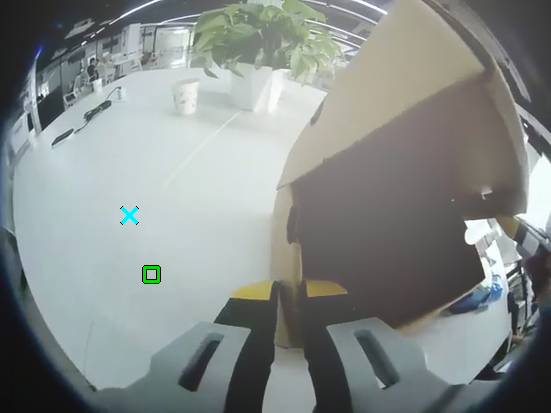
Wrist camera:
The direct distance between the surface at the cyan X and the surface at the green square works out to 8.9 centimeters.
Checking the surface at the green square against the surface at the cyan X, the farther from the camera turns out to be the surface at the cyan X.
